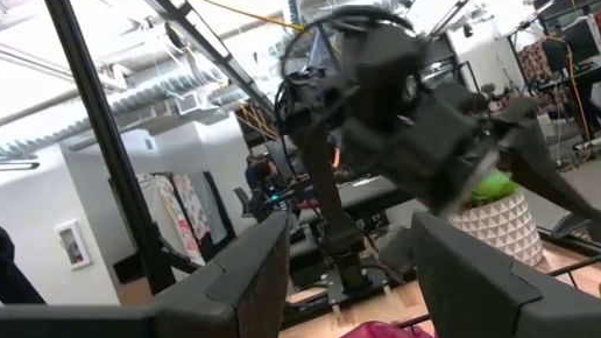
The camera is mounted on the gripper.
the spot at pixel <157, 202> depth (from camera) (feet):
17
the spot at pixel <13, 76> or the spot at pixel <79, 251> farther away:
spot at pixel <79, 251>
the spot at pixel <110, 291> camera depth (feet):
17
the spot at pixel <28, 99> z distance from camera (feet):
14
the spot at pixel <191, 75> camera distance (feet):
15
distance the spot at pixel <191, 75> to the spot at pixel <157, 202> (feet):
6
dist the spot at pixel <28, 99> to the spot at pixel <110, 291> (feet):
8
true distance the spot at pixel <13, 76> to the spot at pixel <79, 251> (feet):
8
